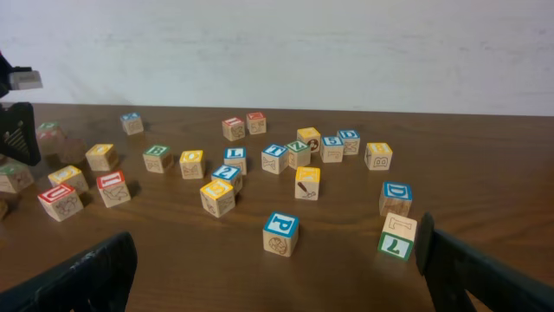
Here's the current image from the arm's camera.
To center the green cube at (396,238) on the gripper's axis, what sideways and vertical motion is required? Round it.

12 centimeters to the right; 12 centimeters down

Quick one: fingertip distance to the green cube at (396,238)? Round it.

22 centimeters

